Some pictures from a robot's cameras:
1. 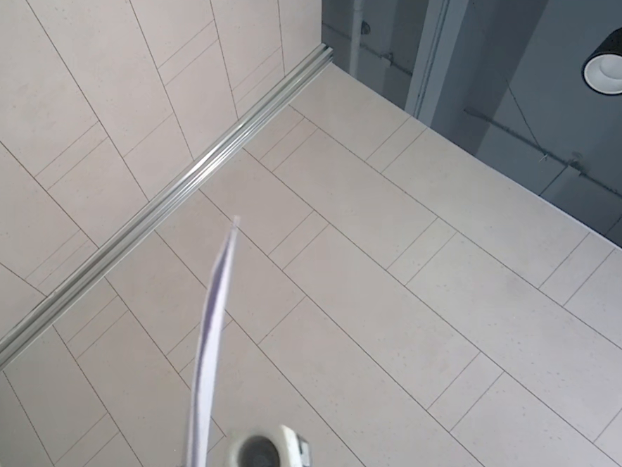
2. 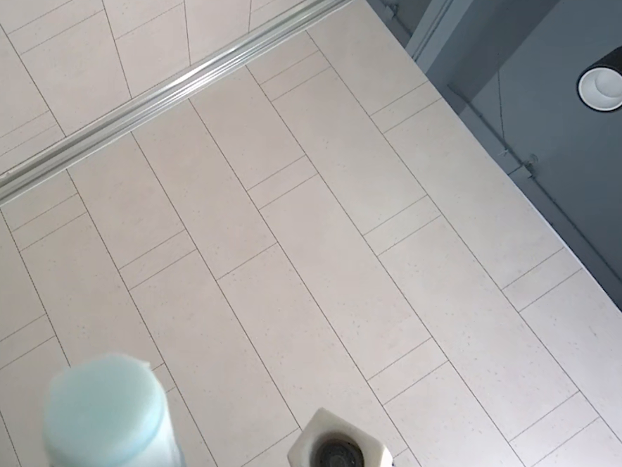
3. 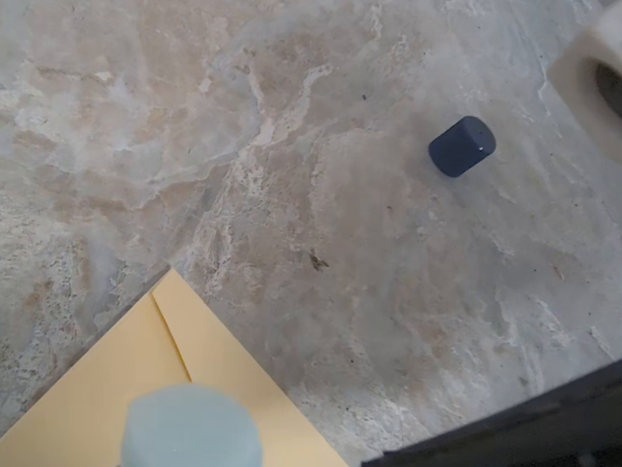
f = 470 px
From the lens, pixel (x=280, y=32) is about 29cm away.
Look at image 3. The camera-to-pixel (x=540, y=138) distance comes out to 41cm.
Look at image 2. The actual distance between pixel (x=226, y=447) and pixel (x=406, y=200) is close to 47cm.
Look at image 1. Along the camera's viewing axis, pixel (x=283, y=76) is 100cm out.
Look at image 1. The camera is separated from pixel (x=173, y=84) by 76cm.
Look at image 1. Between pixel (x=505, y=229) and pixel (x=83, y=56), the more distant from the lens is pixel (x=505, y=229).
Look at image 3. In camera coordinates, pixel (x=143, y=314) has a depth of 17cm.
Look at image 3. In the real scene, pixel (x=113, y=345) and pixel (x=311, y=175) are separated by 14cm, point to point.
